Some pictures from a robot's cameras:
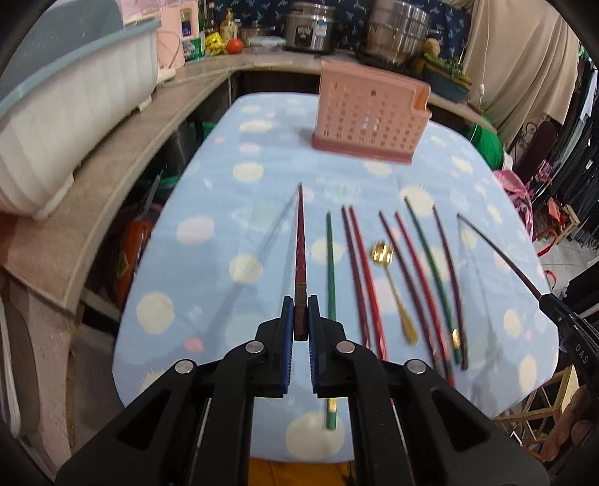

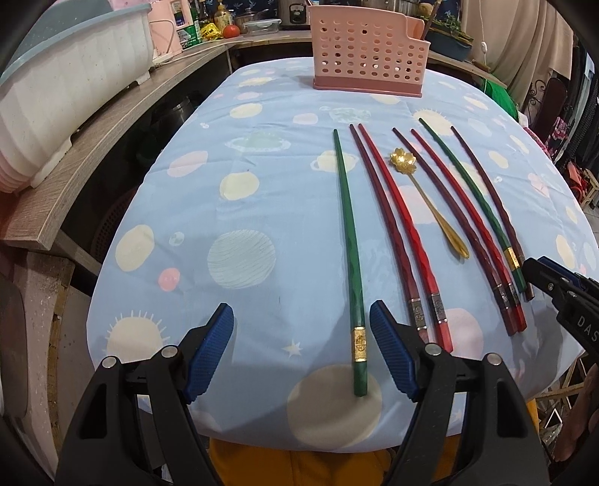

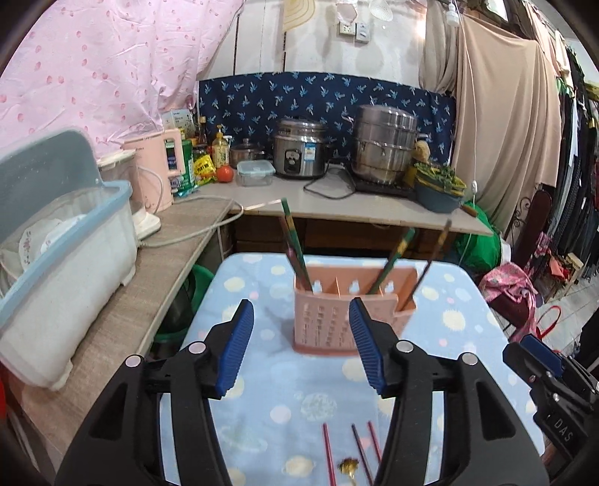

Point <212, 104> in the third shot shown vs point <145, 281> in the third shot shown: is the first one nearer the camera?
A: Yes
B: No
B

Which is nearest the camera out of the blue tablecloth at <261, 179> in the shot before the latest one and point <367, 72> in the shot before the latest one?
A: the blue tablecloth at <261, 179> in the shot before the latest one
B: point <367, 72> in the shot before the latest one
A

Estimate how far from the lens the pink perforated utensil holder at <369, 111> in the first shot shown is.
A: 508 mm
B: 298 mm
B

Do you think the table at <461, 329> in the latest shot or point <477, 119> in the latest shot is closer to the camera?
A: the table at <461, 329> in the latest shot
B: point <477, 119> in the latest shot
A

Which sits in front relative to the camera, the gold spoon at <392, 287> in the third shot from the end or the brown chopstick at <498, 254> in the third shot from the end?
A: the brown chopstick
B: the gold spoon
B

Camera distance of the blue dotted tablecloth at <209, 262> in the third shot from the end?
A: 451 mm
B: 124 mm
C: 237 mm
C

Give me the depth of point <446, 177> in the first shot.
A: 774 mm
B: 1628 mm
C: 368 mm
C

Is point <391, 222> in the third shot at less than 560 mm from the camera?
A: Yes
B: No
B

